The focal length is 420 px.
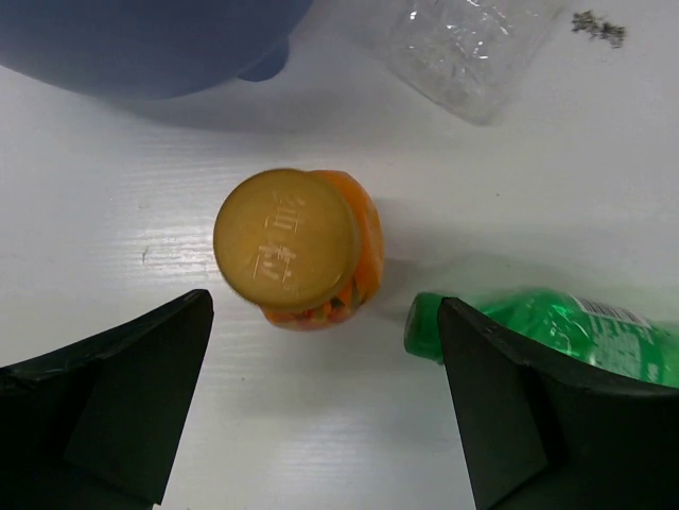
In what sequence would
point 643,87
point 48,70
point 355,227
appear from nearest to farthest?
point 355,227, point 48,70, point 643,87

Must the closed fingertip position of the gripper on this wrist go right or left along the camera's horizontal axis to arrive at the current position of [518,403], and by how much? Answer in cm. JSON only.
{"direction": "right", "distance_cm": 4.2}

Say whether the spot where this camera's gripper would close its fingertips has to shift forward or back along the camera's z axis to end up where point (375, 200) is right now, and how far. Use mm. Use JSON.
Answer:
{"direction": "forward", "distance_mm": 75}

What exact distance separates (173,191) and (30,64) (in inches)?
3.26

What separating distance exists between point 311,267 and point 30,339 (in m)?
0.21

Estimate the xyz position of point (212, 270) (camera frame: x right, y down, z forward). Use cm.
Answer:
(-6.9, 0.6, 22.7)

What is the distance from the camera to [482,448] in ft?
0.34

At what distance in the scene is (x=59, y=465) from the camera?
7.2cm

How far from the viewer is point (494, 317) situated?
18.4cm

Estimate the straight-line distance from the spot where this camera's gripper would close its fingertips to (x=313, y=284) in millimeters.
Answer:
43

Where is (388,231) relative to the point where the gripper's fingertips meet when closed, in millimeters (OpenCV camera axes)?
(33, -32, 75)

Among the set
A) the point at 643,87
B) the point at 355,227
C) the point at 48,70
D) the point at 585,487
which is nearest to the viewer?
the point at 585,487

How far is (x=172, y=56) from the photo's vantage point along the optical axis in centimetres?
16.8

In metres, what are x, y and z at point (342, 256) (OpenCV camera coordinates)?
(0.001, -0.001, 0.110)

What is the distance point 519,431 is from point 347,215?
6.4cm

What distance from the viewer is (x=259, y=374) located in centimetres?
22.5

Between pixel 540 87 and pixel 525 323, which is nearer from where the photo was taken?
pixel 525 323

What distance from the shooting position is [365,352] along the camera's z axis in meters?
0.22

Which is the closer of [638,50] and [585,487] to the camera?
[585,487]

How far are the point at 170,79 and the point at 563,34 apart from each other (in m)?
0.20

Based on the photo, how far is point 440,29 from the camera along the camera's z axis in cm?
22.3

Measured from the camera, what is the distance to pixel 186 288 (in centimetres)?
22.7

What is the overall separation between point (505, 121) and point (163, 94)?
0.18m

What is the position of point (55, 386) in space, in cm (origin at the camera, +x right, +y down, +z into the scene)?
(-4.9, 2.2, 7.1)

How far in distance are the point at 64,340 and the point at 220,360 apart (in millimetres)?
88

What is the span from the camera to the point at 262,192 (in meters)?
0.11
